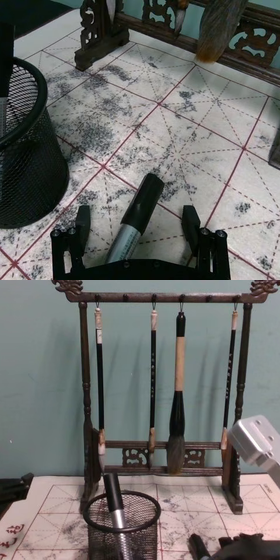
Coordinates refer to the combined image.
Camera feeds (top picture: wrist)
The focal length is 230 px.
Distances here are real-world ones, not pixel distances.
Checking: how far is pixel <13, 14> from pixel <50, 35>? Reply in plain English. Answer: Around 110 mm, point to point.
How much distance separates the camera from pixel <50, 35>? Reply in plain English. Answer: Roughly 351 mm.
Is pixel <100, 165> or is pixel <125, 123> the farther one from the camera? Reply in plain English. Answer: Pixel <125, 123>, it's more distant.
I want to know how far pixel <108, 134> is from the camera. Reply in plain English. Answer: Roughly 233 mm from the viewpoint.
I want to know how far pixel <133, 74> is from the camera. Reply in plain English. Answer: Roughly 299 mm from the viewpoint.
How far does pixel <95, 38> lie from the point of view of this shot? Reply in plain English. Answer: It's 297 mm away.
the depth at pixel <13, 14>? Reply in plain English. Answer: That's 391 mm.
